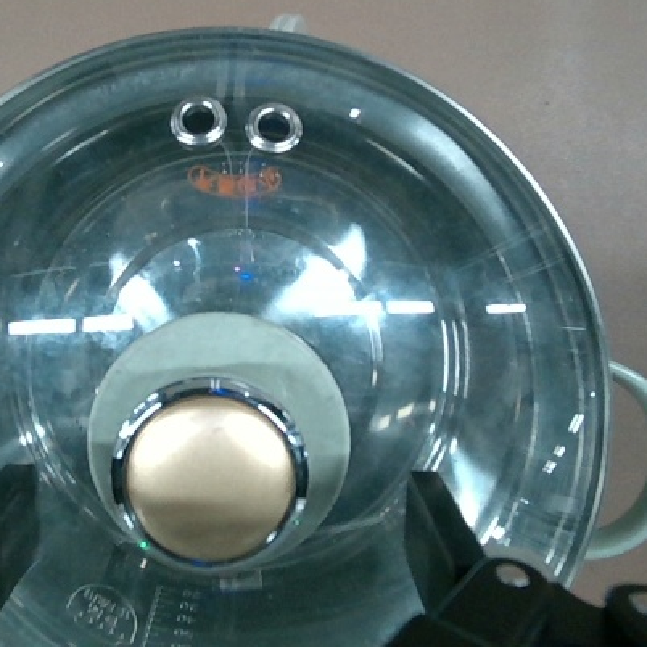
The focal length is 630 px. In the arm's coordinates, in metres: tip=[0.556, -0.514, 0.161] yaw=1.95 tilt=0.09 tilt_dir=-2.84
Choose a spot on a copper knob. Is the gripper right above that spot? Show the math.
Copper knob: pixel (210, 473)
Spot straight below the gripper: (223, 503)
Error right in the image ≈ -0.001 m
Error up in the image ≈ 0.017 m
Image right, in the arm's axes = (cos(yaw), sin(yaw)) = (cos(1.95), sin(1.95)) = (-0.370, 0.929)
Image up, in the arm's axes = (-sin(yaw), cos(yaw)) = (-0.929, -0.370)
Move = error right × image right + error up × image up = -0.001 × (-0.370, 0.929) + 0.017 × (-0.929, -0.370) = (-0.015, -0.007) m
Target = tip + move = (0.556, -0.514) + (-0.015, -0.007) = (0.541, -0.521) m
Length of the move = √((-0.015)² + (-0.007)²) = 0.017 m
Lined up (within 0.02 m)? 0.017 < 0.02, so yes
